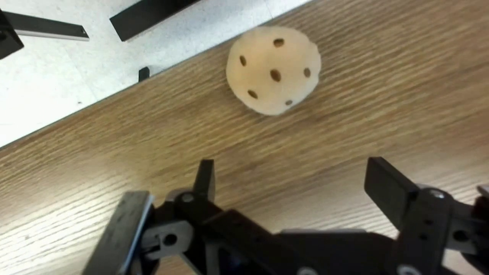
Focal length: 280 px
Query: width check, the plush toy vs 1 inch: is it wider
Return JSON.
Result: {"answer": true}
